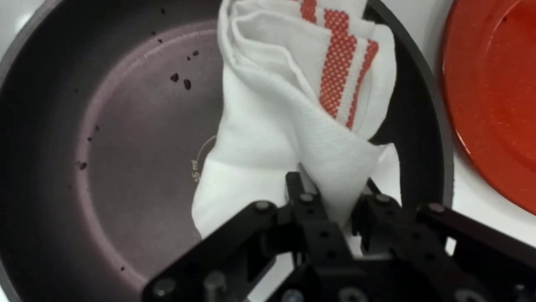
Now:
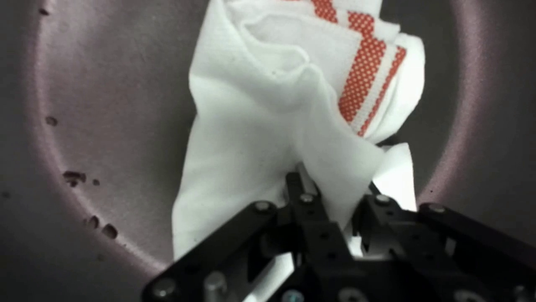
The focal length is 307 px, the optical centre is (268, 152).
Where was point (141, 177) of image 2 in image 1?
[158, 172]
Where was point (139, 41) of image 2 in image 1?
[174, 91]
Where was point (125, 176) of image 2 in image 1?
[148, 169]
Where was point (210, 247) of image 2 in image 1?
on the gripper
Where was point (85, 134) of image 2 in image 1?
[132, 139]
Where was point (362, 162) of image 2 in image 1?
moved
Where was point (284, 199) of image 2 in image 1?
moved
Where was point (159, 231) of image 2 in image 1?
[161, 211]
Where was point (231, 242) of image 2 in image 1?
on the gripper
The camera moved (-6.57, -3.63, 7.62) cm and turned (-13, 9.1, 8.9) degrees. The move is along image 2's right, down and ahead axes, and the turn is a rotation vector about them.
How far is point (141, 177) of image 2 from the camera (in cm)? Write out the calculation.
In image 1: (158, 172)
Lens distortion: small
Corrected for the turn = (158, 172) rotated by (13, -9.1, -8.9) degrees = (98, 123)
Parallax in y = 123 - 177 = -54 px
Pixels from centre = 123 - 152 = -29 px
Depth = (focal length · move down - pixels from centre · move ahead) / parallax = (307 · (-3.63) - (-29) · 7.62) / (-54) = (-1114.41 - (-220.98)) / (-54) = -893.43 / (-54) = 16.5 cm
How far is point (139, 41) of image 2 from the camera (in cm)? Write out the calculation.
In image 1: (174, 91)
Lens distortion: small
Corrected for the turn = (174, 91) rotated by (13, -9.1, -8.9) degrees = (92, 29)
Parallax in x = 92 - 139 = -47 px
Pixels from centre = 92 - 268 = -176 px
Depth = (focal length · move right - pixels from centre · move ahead) / parallax = (307 · (-6.57) - (-176) · 7.62) / (-47) = (-2016.99 - (-1341.12)) / (-47) = -675.87 / (-47) = 14.4 cm
